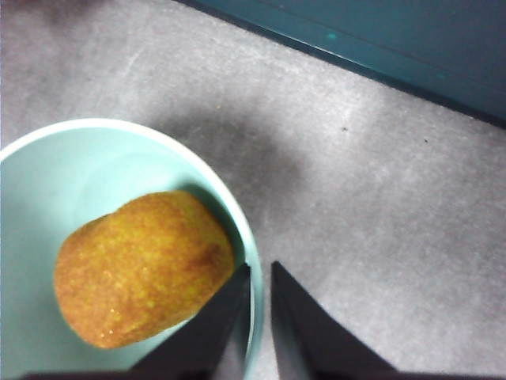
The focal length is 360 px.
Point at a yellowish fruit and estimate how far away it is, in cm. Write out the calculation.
Position in the image: (143, 265)
Edges: (60, 310), (220, 227)
Size in pixels = sqrt((220 - 60)**2 + (310 - 227)**2) = 180 px
Real size ~ 6.7 cm
Depth = focal length * real size / size in pixels = 360 * 6.7 / 180 = 13.4 cm
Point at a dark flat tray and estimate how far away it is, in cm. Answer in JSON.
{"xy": [395, 32], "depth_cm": 15.5}
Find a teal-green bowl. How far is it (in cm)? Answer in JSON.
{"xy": [47, 182], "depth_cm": 14.0}
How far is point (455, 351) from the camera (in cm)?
14.8
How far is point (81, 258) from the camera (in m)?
0.131
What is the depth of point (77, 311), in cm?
12.9
